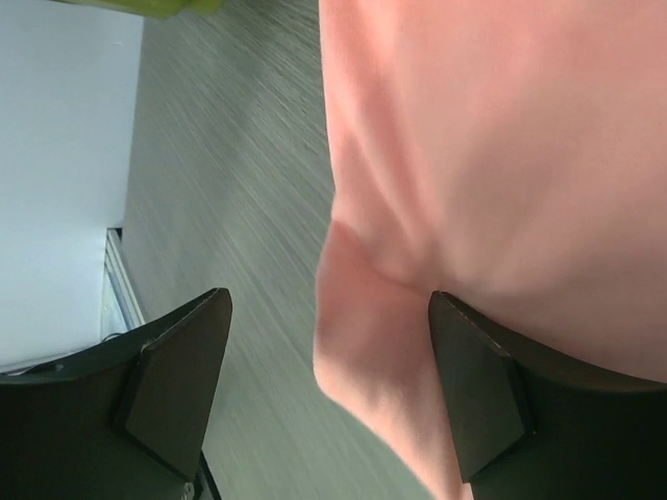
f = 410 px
depth diff point (359, 274) - point (547, 68): 53 mm
depth reading for point (78, 200): 567 mm
dist the pink cloth seen at (490, 136) to point (161, 106): 357 mm
range to point (360, 86): 169 mm
the pink cloth seen at (490, 136) or point (237, 361) farther away: point (237, 361)
distance from camera to point (161, 106): 396 mm
estimated depth of point (199, 191): 344 mm
